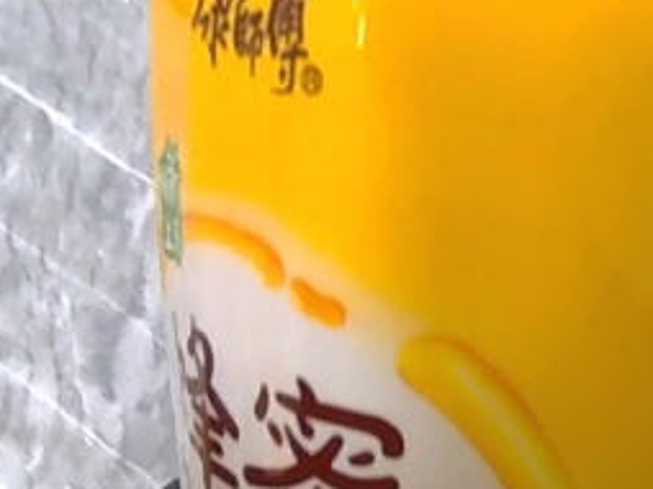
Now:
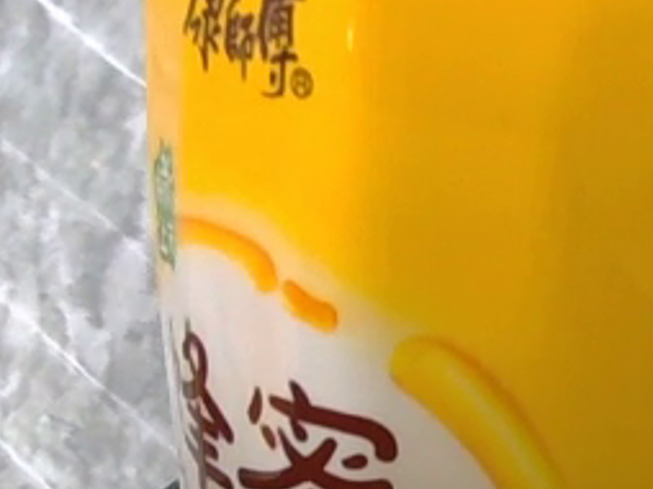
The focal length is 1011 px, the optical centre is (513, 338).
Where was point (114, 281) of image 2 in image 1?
[123, 358]
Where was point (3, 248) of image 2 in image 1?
[22, 335]
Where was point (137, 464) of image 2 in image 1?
out of view
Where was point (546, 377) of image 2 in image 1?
moved
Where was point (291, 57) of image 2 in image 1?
moved
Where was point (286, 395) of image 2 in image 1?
moved
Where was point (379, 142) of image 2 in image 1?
moved
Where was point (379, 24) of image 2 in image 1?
moved
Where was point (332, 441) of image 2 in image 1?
moved
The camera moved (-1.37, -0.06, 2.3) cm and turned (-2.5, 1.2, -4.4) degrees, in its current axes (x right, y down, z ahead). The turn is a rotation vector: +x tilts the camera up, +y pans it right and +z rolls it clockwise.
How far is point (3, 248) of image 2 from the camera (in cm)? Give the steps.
In image 1: (22, 335)
Lens distortion: small
With the camera's turn undone = (22, 335) rotated by (2.5, -1.2, 4.4) degrees = (-2, 252)
Disparity in x = -2 - 3 = -5 px, too small to triangulate
Depth by eye ≈ 28.6 cm
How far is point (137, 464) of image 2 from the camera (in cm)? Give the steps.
In image 1: out of view, so can't triangulate
Depth by eye ≈ 27.2 cm
